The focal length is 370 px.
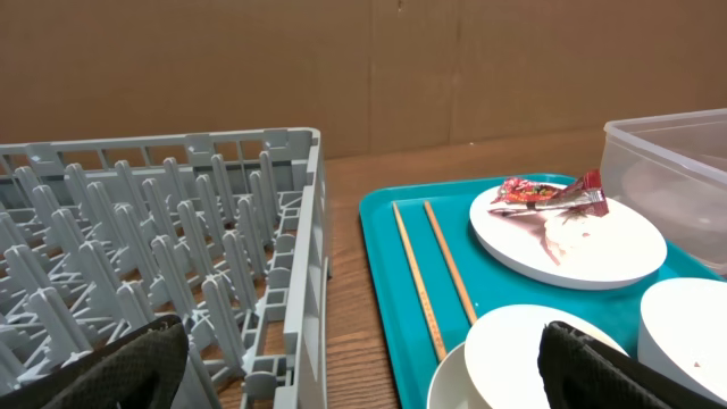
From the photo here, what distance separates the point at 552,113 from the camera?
687mm

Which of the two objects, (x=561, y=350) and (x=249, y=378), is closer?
(x=561, y=350)

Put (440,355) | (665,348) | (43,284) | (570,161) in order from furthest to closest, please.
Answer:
(570,161), (43,284), (440,355), (665,348)

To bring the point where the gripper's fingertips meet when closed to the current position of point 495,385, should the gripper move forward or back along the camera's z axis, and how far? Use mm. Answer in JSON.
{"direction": "forward", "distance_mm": 68}

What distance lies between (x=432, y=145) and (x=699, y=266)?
40.3 centimetres

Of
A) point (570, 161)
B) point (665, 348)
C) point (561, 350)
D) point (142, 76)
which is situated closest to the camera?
point (561, 350)

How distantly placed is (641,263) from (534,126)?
1.342 ft

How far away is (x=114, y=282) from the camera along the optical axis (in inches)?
11.56

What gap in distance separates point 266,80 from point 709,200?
53.3cm

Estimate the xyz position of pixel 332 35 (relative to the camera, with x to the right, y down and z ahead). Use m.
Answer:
(-0.047, -0.245, 0.530)

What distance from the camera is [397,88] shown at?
0.591 m

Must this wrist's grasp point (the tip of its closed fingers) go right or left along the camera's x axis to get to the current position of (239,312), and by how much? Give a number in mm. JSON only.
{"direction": "left", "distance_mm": 104}

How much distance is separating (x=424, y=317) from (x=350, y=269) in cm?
9.5

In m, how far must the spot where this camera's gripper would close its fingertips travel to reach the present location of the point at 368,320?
0.229

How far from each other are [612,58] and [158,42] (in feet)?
2.450

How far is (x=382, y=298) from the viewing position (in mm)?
320

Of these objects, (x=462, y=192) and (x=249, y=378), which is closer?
(x=249, y=378)

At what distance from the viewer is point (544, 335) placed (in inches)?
3.73

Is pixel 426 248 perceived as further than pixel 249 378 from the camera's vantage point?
Yes

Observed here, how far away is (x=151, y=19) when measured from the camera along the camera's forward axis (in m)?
0.470

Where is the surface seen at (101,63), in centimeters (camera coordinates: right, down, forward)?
(-34.6, -18.8, 48.1)

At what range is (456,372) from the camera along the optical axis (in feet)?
0.722

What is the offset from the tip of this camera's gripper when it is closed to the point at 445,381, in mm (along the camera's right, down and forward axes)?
(48, 69, 119)

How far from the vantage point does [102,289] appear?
29.1cm

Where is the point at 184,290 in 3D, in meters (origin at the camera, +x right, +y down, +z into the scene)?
(-0.146, 0.069, 0.298)

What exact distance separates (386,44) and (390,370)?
1.513ft

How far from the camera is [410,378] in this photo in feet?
0.847
